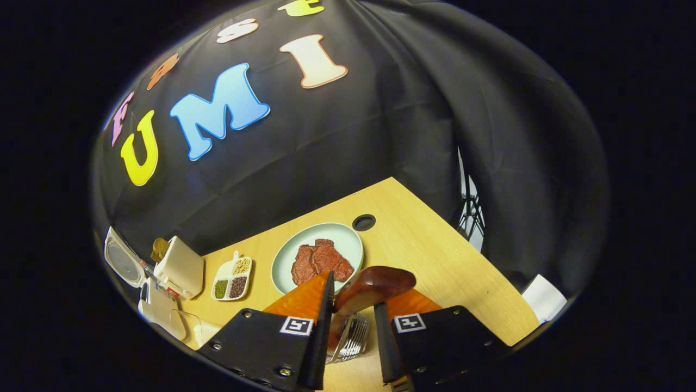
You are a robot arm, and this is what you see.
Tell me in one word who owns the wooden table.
Unknown

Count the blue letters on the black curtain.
Just one

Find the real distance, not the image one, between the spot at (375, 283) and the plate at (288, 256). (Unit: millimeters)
344

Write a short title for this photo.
Gripper at a Dining Table

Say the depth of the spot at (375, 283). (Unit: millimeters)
72

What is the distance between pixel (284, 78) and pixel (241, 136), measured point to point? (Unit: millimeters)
247

